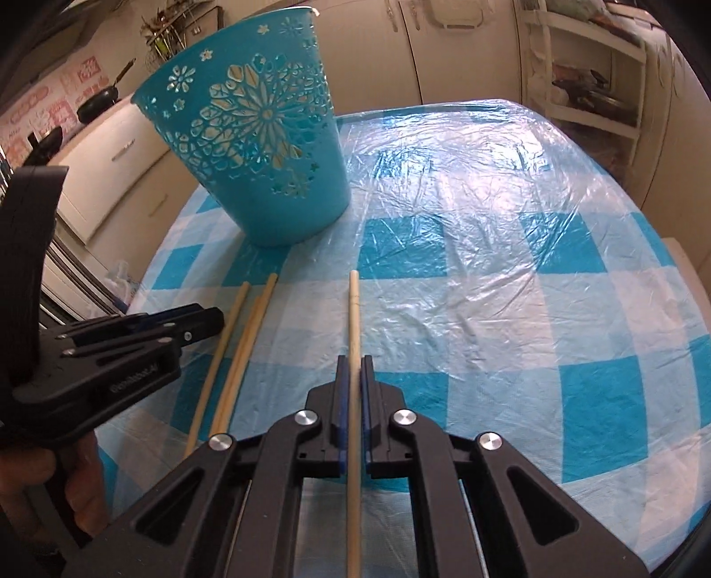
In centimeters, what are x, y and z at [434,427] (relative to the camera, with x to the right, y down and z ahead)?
(2.3, 3.8, 7.2)

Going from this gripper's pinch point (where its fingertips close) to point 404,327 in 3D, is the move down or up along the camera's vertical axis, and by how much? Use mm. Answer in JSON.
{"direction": "up", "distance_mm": 21}

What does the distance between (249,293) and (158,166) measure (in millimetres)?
1246

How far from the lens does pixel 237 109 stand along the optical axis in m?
0.108

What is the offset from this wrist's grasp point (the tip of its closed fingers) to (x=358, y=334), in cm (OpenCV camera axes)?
(0.0, -1.8, 1.1)

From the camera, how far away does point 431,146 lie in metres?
0.235

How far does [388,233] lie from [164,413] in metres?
0.201

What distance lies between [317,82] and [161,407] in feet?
0.779

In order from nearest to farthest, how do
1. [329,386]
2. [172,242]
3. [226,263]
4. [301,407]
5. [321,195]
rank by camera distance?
[329,386]
[301,407]
[321,195]
[226,263]
[172,242]

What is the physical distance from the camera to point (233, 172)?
0.140m

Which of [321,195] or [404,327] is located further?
[321,195]

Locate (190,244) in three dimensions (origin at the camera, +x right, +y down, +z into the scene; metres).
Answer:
(-0.175, -0.056, 0.250)

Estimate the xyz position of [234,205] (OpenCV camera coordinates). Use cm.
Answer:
(-8.2, -6.3, 16.7)

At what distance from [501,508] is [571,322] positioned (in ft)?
0.362

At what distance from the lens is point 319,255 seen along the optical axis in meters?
0.186

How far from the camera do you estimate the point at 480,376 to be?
0.366 feet

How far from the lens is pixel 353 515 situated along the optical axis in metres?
0.087

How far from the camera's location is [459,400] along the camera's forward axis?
0.109 m

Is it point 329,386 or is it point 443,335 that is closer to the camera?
point 329,386

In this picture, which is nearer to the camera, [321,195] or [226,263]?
[321,195]

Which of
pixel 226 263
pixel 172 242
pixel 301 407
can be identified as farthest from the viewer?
pixel 172 242

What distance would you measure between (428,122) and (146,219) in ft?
3.966

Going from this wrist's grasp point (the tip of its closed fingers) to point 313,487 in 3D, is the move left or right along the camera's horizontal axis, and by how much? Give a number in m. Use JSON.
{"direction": "left", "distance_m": 0.020}

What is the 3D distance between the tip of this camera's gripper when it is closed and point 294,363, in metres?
0.036

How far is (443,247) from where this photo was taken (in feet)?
0.527

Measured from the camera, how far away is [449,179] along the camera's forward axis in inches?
7.80

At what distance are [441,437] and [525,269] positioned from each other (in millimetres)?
115
